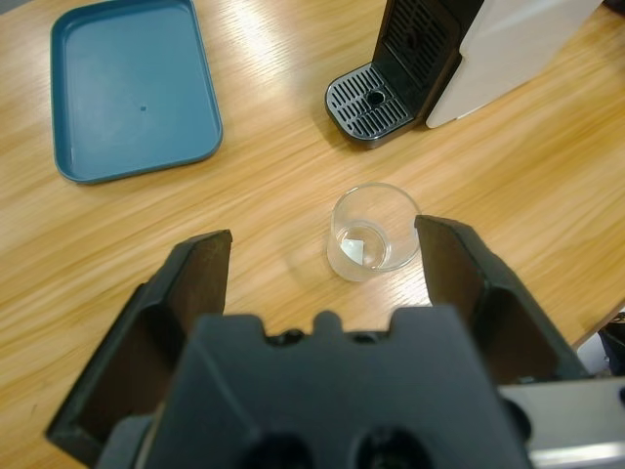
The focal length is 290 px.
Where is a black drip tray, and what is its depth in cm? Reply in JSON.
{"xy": [363, 105], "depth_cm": 31.2}
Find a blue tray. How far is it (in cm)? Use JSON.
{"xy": [135, 111], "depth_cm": 31.6}
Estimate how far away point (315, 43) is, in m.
0.353
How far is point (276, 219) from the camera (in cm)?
30.0
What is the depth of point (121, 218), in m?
0.290
